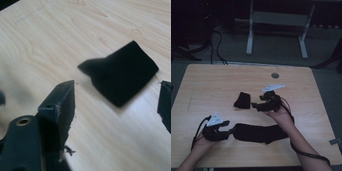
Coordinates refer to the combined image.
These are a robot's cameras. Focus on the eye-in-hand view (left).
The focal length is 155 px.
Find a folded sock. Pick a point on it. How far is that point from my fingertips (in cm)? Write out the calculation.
Where the fingertips would meet: at (113, 94), depth ≈ 11.2 cm
Folded sock: at (122, 73), depth ≈ 21.0 cm
Forward = object depth - fingertip depth = 21.0 - 11.2 = 9.8 cm
Right of the fingertips ≈ 1.9 cm
Down from the fingertips ≈ -2.3 cm
Distance = sqrt(forward^2 + right^2 + down^2) = sqrt(9.8^2 + 1.9^2 + (-2.3)^2) = 10.2 cm
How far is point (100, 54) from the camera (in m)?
0.27
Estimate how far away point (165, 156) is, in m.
0.17
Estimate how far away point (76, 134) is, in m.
0.20
